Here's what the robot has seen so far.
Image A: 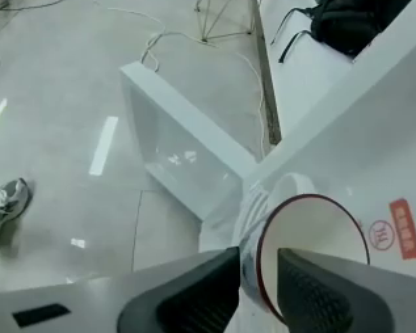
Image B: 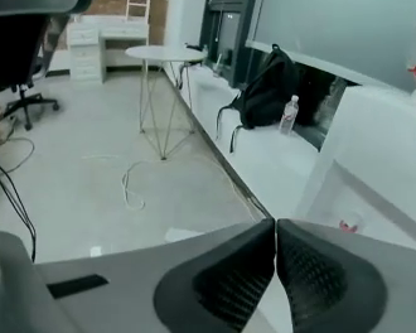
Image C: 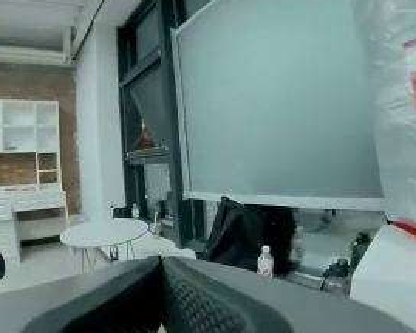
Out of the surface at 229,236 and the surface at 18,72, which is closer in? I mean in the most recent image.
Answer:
Of the surface at 229,236 and the surface at 18,72, the lower depth value goes to the surface at 229,236.
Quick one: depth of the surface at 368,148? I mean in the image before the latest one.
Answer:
The estimated depth of the surface at 368,148 from the camera is 18.3 centimeters.
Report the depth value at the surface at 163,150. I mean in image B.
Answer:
The depth at the surface at 163,150 is 155.5 centimeters.
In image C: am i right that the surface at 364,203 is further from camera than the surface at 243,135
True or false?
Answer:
false
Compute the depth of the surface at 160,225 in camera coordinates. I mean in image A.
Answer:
The picture puts the surface at 160,225 at a depth of 61.0 centimeters.
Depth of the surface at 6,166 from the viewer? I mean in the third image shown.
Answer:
Seen from the camera, the surface at 6,166 lies at a depth of 248.4 centimeters.
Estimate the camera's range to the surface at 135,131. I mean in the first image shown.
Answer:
Looking through the camera, the surface at 135,131 is about 48.8 centimeters away.
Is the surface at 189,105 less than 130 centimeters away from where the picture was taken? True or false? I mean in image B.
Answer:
false
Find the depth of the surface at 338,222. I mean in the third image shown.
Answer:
The z-distance from the camera to the surface at 338,222 is 119.9 centimeters.
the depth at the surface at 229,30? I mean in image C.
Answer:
By my estimate, the surface at 229,30 is 139.5 centimeters from the camera.
